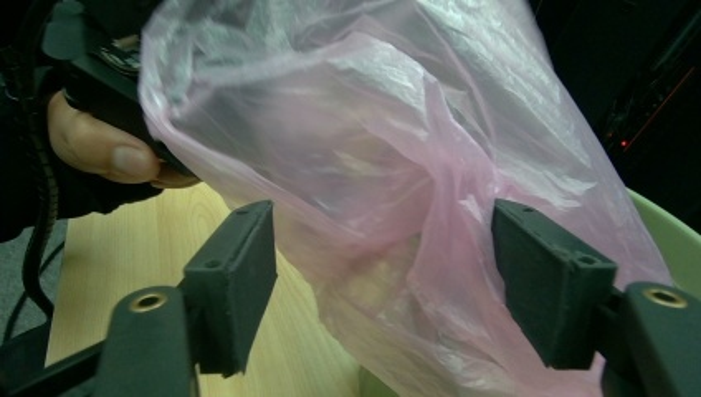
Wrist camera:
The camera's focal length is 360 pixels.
(1) From where this photo was taken, how far away is the spot at pixel 309,248 (metres)?
Solution: 0.113
(2) As seen in the photo, which lies farther from the camera: the spot at pixel 414,217 or the spot at pixel 85,280?
Solution: spot at pixel 85,280
(3) What is the distance between the camera and the spot at pixel 68,227 (metres)?
Solution: 0.366
(4) distance camera the spot at pixel 577,318
(in metres)
Solution: 0.068
